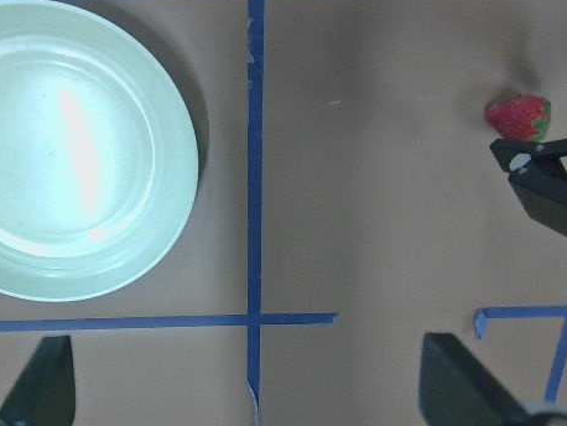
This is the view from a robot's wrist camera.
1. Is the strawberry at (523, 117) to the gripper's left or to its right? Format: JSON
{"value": "right"}
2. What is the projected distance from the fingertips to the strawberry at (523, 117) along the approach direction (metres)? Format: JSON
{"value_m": 0.205}
